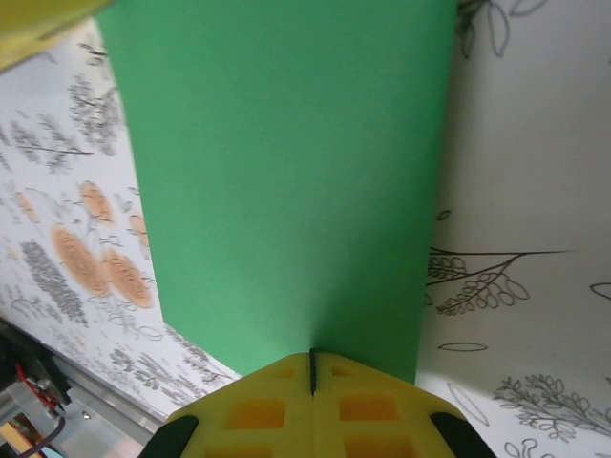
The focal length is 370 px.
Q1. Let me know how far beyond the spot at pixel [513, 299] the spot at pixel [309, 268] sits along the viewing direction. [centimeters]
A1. 2.1

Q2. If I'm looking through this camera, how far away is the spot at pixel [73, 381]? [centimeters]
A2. 33.1

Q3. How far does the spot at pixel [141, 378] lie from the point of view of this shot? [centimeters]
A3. 22.0

